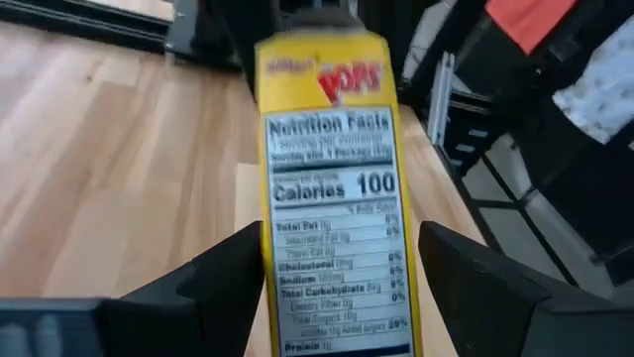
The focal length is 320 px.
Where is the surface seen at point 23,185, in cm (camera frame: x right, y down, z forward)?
(-25.3, 0.4, 27.2)

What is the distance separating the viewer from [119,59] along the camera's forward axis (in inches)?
16.67

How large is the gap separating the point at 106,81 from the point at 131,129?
9.2 centimetres

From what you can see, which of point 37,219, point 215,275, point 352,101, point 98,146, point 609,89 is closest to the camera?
point 215,275

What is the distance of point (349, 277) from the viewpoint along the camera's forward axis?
86 mm

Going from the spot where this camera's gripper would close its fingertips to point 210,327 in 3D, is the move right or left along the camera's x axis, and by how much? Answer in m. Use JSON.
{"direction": "left", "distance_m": 0.031}

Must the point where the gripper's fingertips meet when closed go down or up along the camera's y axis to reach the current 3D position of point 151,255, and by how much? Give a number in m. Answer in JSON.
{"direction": "down", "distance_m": 0.043}

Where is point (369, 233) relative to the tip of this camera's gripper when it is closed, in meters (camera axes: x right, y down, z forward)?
(0.004, -0.005, -0.022)

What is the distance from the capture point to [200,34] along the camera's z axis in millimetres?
465

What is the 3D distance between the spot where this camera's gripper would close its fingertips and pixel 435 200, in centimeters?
36.1

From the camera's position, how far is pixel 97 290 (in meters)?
0.237

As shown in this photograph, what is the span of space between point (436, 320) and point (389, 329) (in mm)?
264

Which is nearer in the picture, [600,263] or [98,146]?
[98,146]

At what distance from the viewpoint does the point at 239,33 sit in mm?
95

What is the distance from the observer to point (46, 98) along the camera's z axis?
0.342 metres

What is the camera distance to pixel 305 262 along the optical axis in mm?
86

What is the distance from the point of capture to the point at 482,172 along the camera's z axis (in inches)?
88.40

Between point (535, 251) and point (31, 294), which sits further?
point (535, 251)

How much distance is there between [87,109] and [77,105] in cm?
1.2

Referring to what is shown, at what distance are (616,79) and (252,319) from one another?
2.444 meters

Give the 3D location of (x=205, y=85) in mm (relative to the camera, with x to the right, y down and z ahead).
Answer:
(-158, -133, 446)

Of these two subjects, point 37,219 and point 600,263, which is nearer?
point 37,219

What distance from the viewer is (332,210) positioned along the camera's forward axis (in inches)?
3.45

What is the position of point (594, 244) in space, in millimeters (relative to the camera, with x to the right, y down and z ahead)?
(1589, 363, 1831)

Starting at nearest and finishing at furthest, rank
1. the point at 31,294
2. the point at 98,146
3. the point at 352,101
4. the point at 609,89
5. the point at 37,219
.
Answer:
the point at 352,101 < the point at 31,294 < the point at 37,219 < the point at 98,146 < the point at 609,89

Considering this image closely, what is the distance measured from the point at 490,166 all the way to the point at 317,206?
2.564 metres

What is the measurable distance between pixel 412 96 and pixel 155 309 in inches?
24.06
